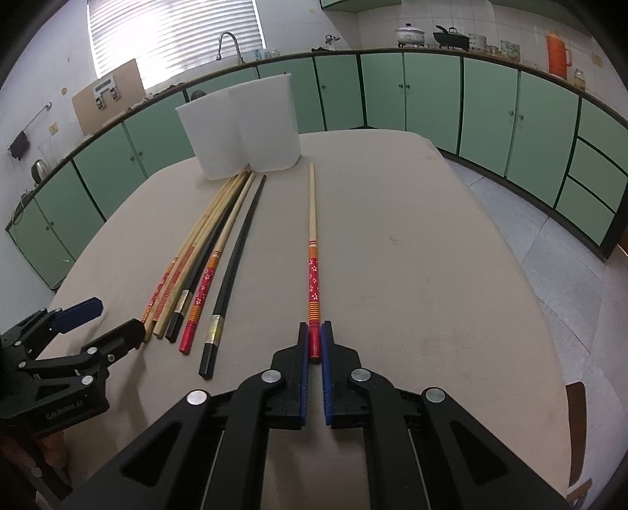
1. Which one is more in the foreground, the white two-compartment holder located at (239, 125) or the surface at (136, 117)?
white two-compartment holder located at (239, 125)
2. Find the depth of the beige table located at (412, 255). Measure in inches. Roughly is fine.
6
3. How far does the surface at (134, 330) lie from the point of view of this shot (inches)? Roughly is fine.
5
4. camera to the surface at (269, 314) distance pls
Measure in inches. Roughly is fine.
6
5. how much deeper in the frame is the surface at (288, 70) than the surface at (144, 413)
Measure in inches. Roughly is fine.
46
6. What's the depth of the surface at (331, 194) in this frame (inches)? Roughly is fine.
9
